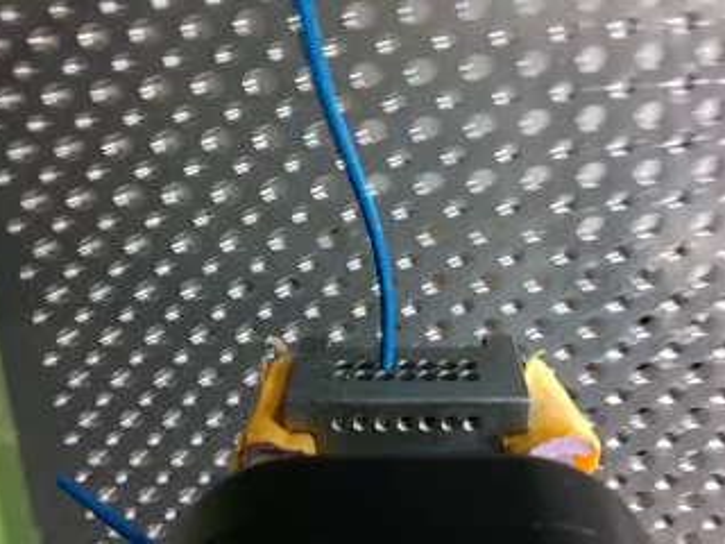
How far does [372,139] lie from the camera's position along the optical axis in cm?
25.6

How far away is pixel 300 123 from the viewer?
0.847ft

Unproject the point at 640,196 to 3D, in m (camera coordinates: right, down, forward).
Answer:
(0.102, -0.028, 0.247)

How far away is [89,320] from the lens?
0.298 meters

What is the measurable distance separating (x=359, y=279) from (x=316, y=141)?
56 mm

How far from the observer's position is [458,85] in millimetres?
245

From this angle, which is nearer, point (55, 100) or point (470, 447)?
point (470, 447)

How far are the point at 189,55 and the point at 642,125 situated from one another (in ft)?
0.544

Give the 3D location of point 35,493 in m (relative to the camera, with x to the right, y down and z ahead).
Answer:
(-0.156, 0.105, 0.331)

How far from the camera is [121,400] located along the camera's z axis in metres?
0.308

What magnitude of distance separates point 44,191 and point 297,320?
0.114 metres

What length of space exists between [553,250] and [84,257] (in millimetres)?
190

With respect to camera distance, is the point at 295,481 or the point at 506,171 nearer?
the point at 295,481

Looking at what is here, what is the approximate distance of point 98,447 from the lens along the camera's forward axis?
318 millimetres

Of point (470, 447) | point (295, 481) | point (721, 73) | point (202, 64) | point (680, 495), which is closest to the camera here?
point (295, 481)

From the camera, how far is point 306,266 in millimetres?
277

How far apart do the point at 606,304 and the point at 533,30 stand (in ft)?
0.346

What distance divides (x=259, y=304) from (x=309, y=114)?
8.0cm

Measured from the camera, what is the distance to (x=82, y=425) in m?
0.315

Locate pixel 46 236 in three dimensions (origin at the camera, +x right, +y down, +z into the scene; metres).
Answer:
(-0.129, -0.014, 0.288)

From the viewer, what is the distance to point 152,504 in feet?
1.060

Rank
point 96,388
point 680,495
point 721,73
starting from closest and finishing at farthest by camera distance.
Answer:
point 721,73 → point 680,495 → point 96,388
